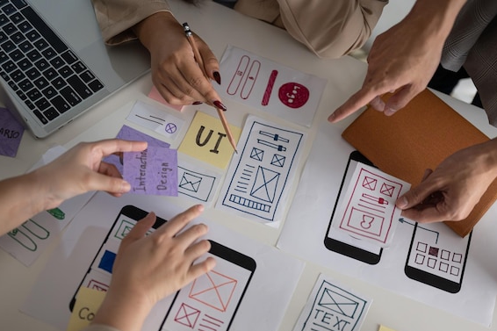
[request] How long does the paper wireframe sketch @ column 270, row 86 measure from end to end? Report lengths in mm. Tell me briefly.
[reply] 148mm, roughly.
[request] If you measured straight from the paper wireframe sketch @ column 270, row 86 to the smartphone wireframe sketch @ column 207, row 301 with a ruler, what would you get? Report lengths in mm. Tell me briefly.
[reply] 319mm
